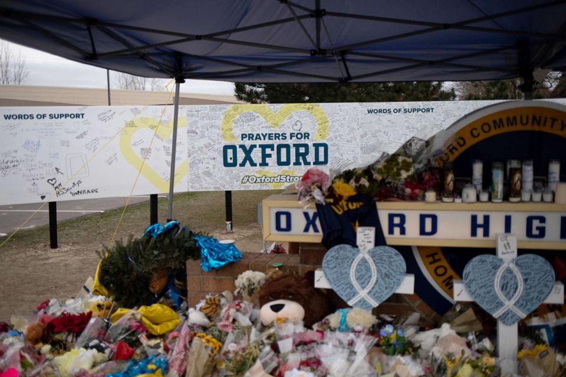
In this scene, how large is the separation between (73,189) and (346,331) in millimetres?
6818

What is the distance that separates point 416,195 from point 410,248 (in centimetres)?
39

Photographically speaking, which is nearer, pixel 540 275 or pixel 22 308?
pixel 540 275

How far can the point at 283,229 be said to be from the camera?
3076 mm

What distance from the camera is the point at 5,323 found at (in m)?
3.35

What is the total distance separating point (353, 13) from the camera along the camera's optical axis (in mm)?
3924

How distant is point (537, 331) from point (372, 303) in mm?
1012

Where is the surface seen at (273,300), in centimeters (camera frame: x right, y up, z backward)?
(-6, -73, -312)

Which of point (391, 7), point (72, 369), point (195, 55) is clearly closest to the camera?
point (72, 369)

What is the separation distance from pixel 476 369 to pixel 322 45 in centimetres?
329

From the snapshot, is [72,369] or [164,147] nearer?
[72,369]

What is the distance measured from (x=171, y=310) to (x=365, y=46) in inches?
119

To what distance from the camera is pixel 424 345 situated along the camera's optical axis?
2.77 metres

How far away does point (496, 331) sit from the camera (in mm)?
2982

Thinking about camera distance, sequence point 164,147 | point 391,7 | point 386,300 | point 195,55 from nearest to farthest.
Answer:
point 386,300 < point 391,7 < point 195,55 < point 164,147

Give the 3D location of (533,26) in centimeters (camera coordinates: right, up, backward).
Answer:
(213, 137, -409)

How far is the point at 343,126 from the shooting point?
9086 millimetres

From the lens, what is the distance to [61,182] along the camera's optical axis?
8.19 m

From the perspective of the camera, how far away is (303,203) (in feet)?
9.81

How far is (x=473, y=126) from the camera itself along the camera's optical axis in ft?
10.2

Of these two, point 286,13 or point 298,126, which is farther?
point 298,126

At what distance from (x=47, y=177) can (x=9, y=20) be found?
537 centimetres

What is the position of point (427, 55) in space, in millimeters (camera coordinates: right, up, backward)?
(1495, 1379, -5012)
